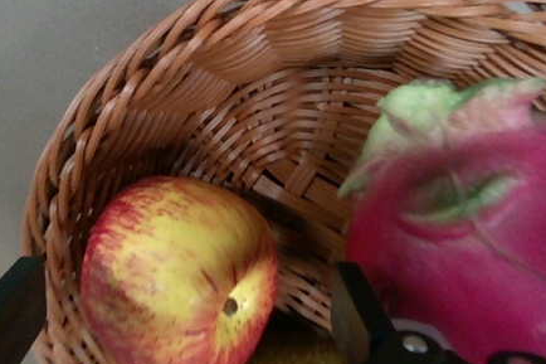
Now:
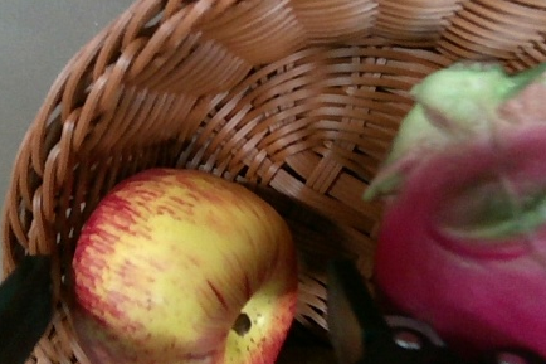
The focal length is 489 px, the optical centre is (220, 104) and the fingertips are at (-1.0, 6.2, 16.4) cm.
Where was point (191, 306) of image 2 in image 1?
[188, 291]
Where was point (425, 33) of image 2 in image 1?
[383, 57]
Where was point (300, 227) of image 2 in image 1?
[279, 225]
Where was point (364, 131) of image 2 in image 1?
[333, 141]
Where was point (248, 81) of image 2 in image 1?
[232, 98]
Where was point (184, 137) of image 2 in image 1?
[177, 148]
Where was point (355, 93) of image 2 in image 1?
[325, 108]
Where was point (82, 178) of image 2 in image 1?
[91, 187]
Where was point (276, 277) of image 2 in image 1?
[258, 268]
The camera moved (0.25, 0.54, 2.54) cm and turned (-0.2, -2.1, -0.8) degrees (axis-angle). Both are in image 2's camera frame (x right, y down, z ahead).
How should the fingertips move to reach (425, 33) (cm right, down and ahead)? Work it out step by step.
In image 1: (383, 57)
Lens distortion: small
With the camera's turn undone = (383, 57) rotated by (0.2, 2.1, 0.8) degrees = (404, 57)
Parallax in y = 57 - 33 = 24 px
Pixels from centre = 57 - 104 = -47 px
Depth = (focal length · move down - pixels from centre · move ahead) / parallax = (489 · 0.54 - (-47) · 2.54) / 24 = (264.06 - (-119.38)) / 24 = 383.44 / 24 = 16.0 cm
Right of the camera = (x - centre x) · depth / focal length = (425 - 220) · 16.0 / 489 = 6.7 cm
Down from the camera = (y - centre y) · depth / focal length = (33 - 104) · 16.0 / 489 = -2.3 cm
From the fingertips = (right, down, depth) - fingertips = (6.7, -2.3, 16.0) - (-1.0, 6.2, 16.4) = (7.7, -8.5, -0.4) cm
Would closing now pinch that exact spot? no
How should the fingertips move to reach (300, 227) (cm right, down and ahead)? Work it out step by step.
In image 1: (279, 225)
Lens distortion: small
With the camera's turn undone = (279, 225) rotated by (0.2, 2.1, 0.8) degrees = (296, 225)
Parallax in x = 296 - 300 = -4 px, too small to triangulate
Depth ≈ 18.5 cm
Right of the camera = (x - centre x) · depth / focal length = (300 - 220) · 18.5 / 489 = 3.0 cm
Down from the camera = (y - centre y) · depth / focal length = (227 - 104) · 18.5 / 489 = 4.7 cm
From the fingertips = (right, down, depth) - fingertips = (3.0, 4.7, 18.5) - (-1.0, 6.2, 16.4) = (4.0, -1.5, 2.1) cm
Would closing now pinch that exact spot? no
